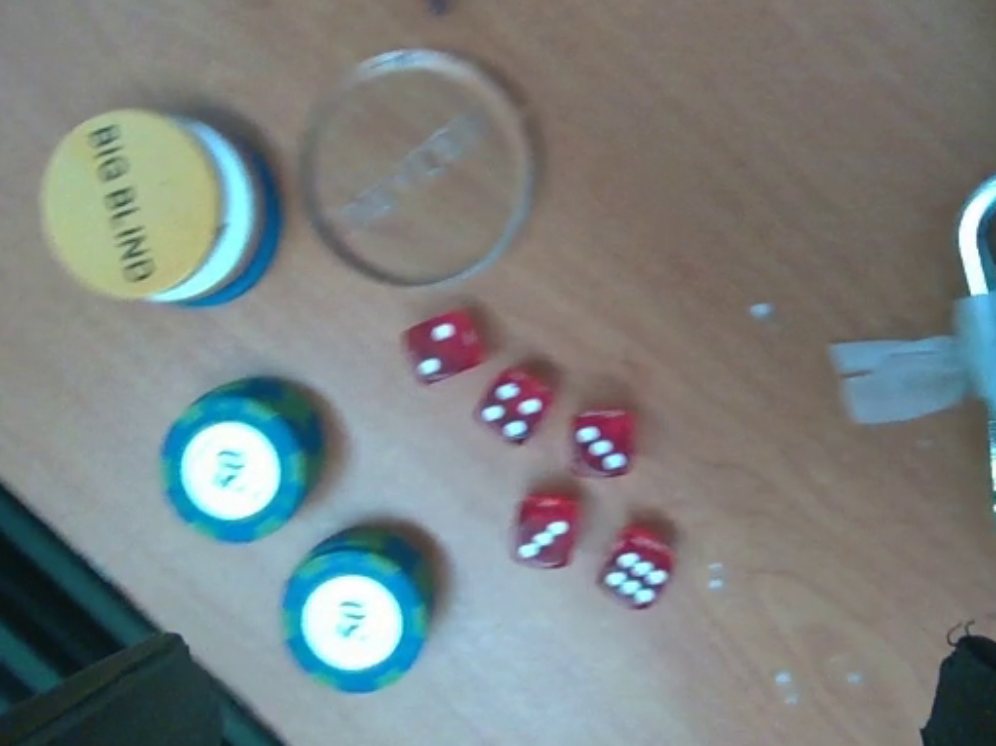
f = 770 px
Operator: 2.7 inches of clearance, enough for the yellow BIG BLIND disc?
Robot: yes
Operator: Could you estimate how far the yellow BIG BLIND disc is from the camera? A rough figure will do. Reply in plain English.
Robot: It's roughly 8 inches from the lens.
